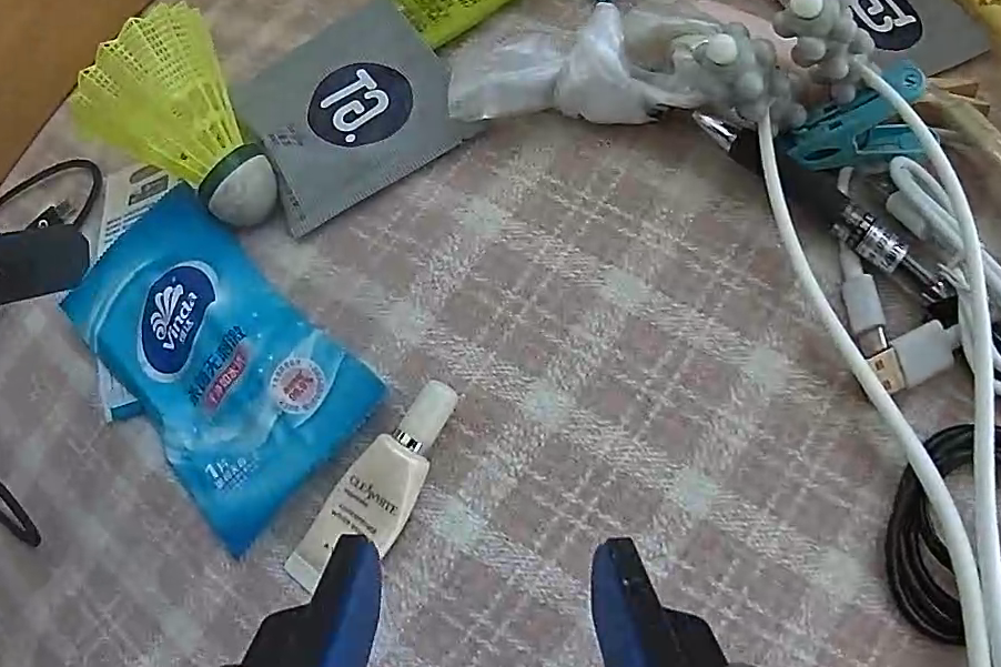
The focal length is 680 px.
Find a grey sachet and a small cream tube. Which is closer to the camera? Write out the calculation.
Grey sachet: pixel (360, 114), depth ≈ 20.2 cm
Small cream tube: pixel (382, 479), depth ≈ 17.2 cm
Comparison: 17.2 < 20.2
Closer to the camera: small cream tube
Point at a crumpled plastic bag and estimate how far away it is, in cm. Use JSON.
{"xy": [569, 70], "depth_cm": 17.6}
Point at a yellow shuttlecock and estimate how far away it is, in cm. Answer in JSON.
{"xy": [171, 103], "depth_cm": 18.3}
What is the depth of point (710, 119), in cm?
17.2
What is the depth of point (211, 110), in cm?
18.8
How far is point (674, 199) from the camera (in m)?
0.18
